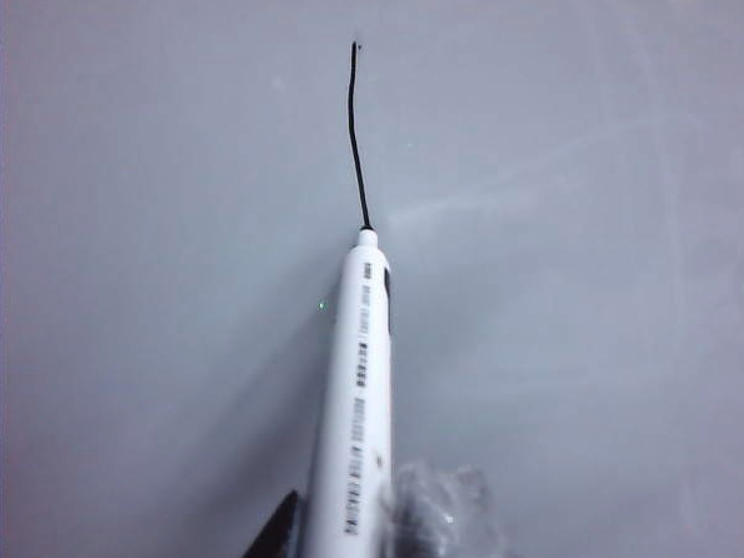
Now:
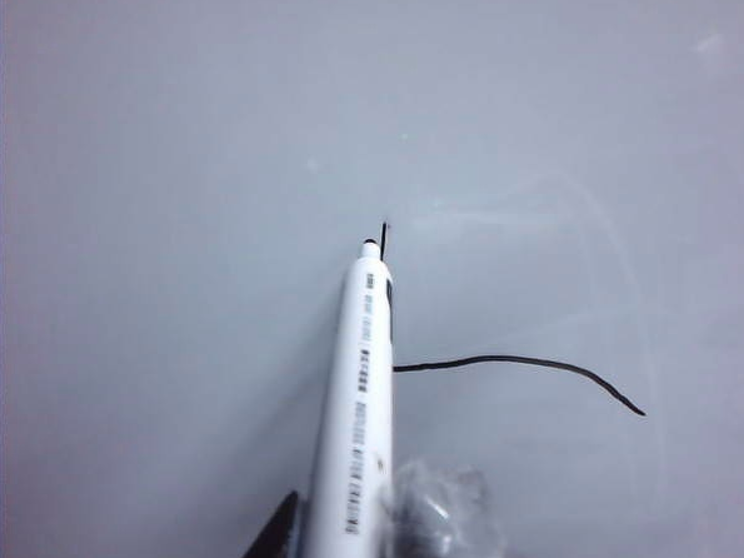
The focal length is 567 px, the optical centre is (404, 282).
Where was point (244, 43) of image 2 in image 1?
out of view
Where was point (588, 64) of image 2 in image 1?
out of view
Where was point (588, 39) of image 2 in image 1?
out of view
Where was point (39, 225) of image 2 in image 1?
out of view
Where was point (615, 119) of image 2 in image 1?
out of view
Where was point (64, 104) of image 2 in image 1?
out of view
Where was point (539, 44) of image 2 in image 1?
out of view
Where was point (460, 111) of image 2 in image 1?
out of view
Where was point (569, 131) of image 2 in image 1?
out of view
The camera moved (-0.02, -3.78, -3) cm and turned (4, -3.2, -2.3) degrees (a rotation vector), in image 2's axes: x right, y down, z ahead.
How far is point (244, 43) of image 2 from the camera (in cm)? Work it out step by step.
Match in image 1: out of view, so can't triangulate
Depth by eye: about 18.8 cm
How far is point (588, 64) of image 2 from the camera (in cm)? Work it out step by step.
Match in image 1: out of view, so can't triangulate
Depth by eye: about 15.5 cm
